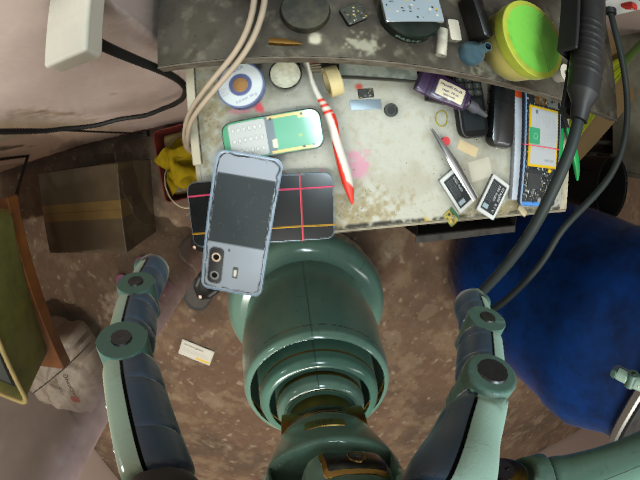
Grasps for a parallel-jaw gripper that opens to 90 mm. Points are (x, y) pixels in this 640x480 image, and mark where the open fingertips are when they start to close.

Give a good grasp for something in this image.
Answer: [[315, 89], [346, 79]]

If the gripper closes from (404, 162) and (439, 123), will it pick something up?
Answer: No

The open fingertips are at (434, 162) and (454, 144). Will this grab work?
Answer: Yes

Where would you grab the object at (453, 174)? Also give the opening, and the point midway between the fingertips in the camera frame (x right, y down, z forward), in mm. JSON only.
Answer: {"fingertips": [[431, 194], [466, 157]], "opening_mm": 66, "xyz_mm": [157, -78, 359]}

